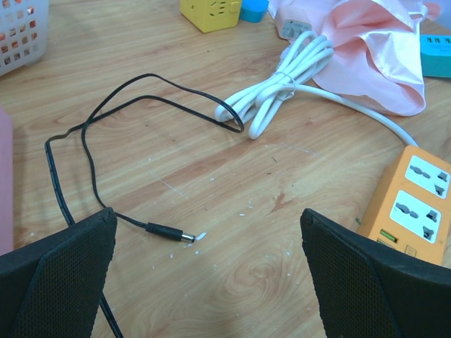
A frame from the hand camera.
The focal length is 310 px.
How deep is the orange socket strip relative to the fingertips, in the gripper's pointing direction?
Approximately 4 centimetres
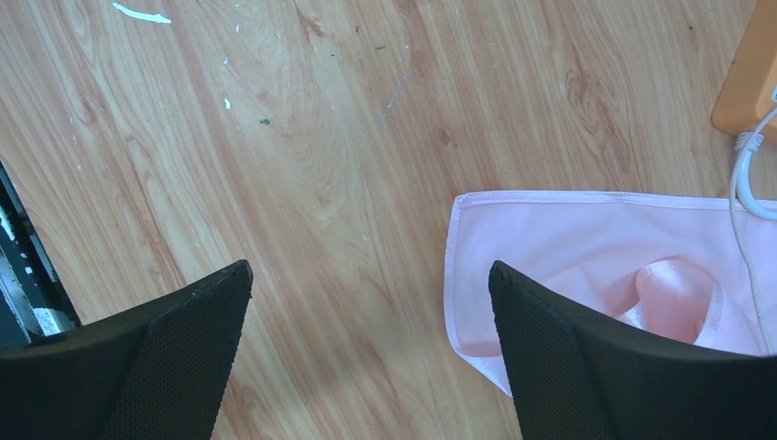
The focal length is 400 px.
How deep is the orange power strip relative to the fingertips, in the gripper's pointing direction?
Approximately 15 centimetres
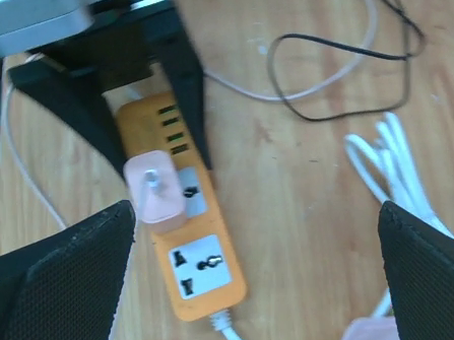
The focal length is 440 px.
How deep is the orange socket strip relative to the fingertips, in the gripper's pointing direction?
Approximately 13 centimetres
